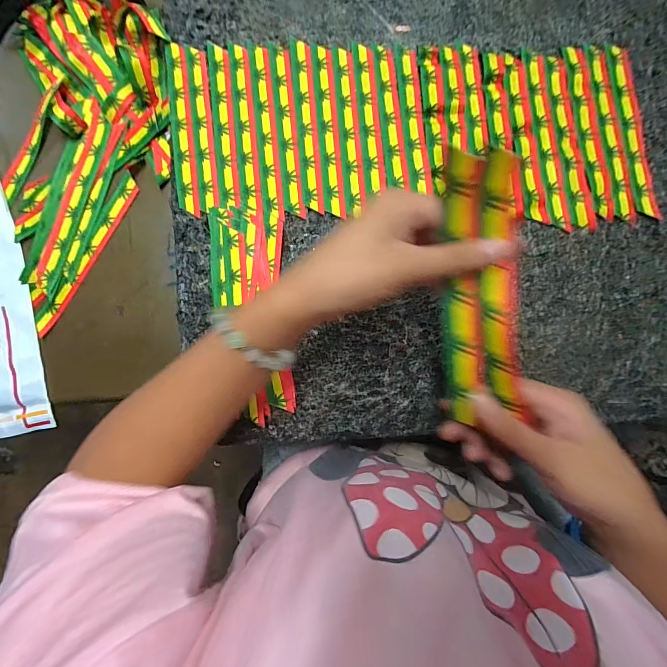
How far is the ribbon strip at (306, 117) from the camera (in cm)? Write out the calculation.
Endpoints: (299, 41), (314, 210)
Actual span ≈ 16.2 cm
Apparent span = sqrt((314 - 299)^2 + (210 - 41)^2) = 170 px
Focal length ≈ 360 px
Depth = focal length * actual span / apparent span = 360 * 16.2 / 170 = 34.3 cm
